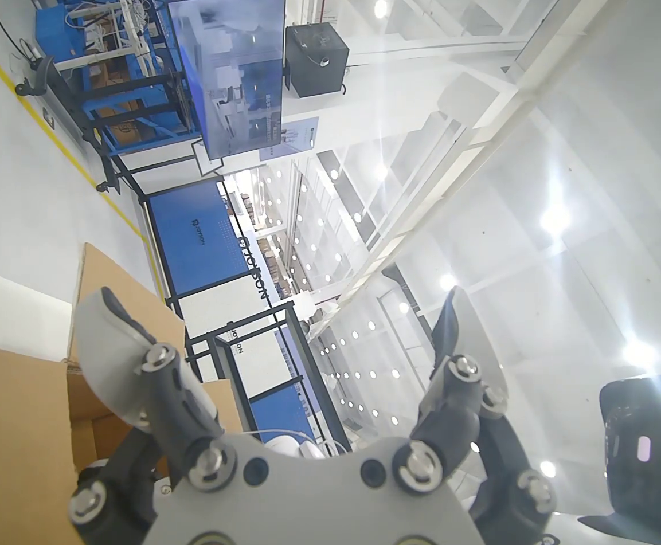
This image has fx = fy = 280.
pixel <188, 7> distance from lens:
5.5 feet
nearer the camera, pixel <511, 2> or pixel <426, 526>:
pixel <426, 526>
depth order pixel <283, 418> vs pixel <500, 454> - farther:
pixel <283, 418>
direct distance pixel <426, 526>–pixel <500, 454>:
0.1 feet
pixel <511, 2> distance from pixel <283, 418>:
17.6 feet
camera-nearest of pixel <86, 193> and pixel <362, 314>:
pixel <86, 193>
